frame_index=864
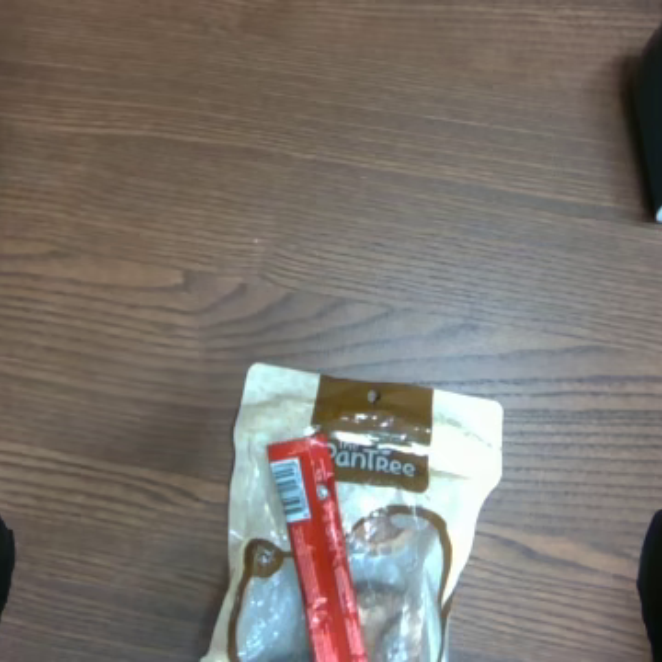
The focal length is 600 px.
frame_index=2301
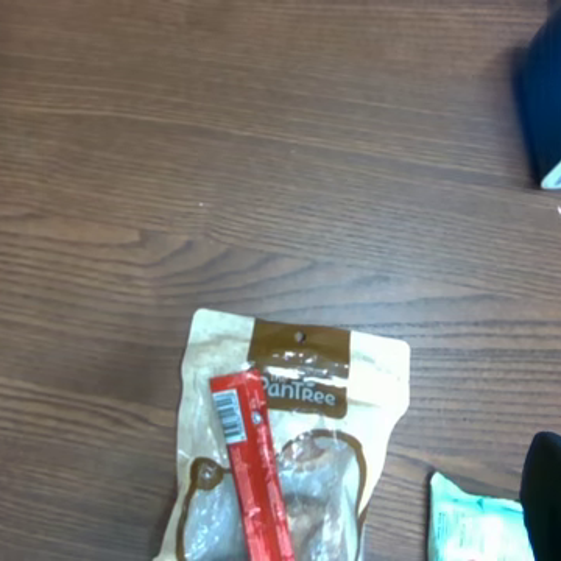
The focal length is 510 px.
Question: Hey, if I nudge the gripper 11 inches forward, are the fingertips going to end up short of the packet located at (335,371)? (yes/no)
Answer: No

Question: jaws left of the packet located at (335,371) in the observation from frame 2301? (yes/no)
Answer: Yes

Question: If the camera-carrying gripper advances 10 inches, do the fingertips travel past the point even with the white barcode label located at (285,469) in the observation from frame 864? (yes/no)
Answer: Yes

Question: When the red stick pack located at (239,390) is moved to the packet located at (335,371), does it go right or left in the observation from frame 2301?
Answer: Right

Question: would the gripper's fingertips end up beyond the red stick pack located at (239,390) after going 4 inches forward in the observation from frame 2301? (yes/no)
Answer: No

